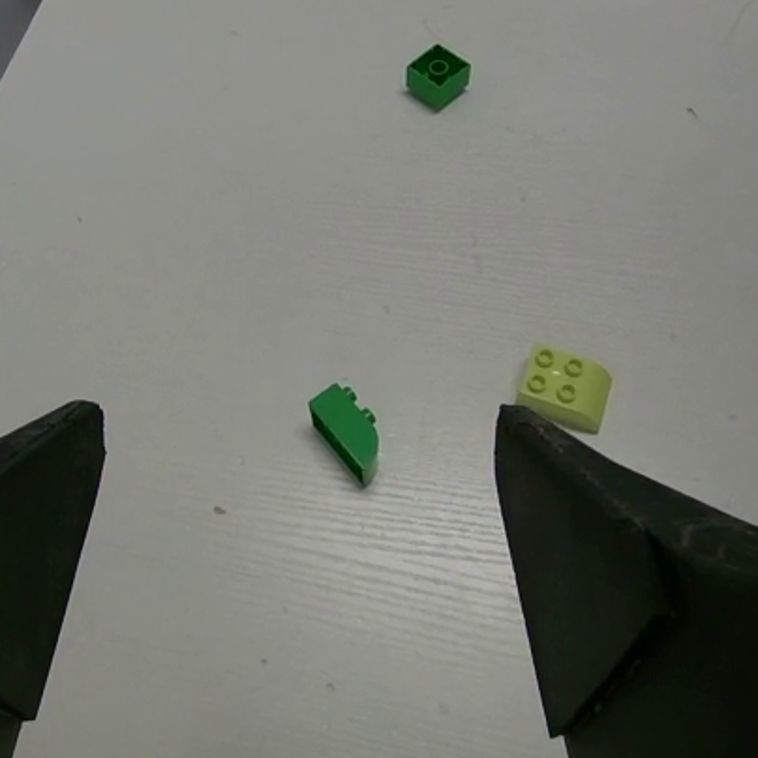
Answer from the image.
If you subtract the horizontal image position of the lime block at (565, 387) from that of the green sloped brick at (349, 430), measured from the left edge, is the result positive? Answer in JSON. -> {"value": "no"}
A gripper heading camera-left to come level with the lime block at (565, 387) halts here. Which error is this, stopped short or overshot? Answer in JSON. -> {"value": "overshot"}
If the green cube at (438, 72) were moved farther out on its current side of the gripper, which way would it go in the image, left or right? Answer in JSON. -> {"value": "right"}
